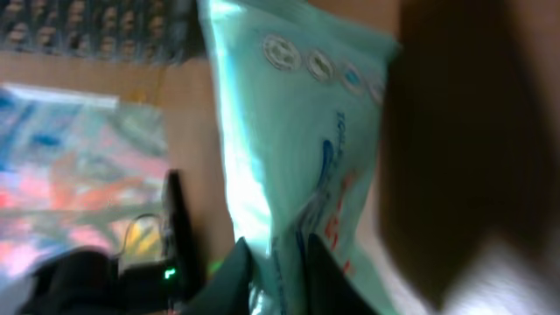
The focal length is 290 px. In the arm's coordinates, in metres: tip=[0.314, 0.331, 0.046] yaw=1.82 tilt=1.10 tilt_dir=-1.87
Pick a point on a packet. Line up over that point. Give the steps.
Packet: at (300, 60)
Going straight down, the gripper lands at: (394, 239)
Offset right in the picture ≈ 0.004 m
Offset up in the picture ≈ 0.068 m
Picture right, in the arm's axes = (cos(yaw), sin(yaw)) = (cos(1.82), sin(1.82)) = (-0.247, 0.969)
Picture up, in the arm's axes = (-sin(yaw), cos(yaw)) = (-0.969, -0.247)
Move = offset right × picture right + offset up × picture up = 0.004 × (-0.247, 0.969) + 0.068 × (-0.969, -0.247) = (-0.067, -0.013) m
Goal = tip + move = (0.314, 0.331) + (-0.067, -0.013) = (0.247, 0.318) m
Distance to move = √((-0.067)² + (-0.013)²) = 0.068 m
Lined up before moving (within 0.02 m)? 0.068 ≥ 0.02, so no
